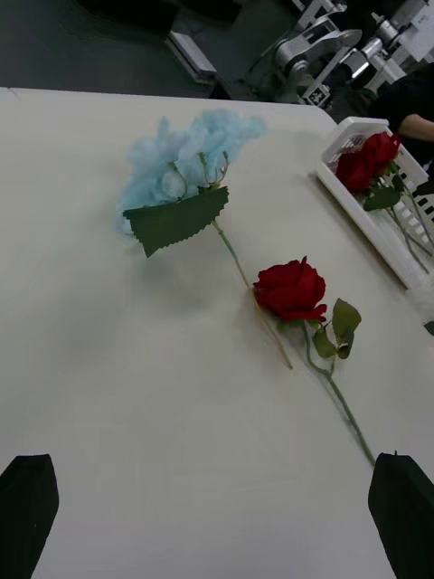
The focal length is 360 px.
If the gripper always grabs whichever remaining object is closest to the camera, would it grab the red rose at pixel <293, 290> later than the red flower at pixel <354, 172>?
No
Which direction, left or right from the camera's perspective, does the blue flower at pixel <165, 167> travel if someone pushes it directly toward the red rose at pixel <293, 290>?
Right
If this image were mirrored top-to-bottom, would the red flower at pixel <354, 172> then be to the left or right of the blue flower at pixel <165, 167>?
Right
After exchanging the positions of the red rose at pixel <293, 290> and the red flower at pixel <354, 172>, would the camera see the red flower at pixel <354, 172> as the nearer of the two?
Yes
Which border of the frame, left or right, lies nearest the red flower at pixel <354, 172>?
Right
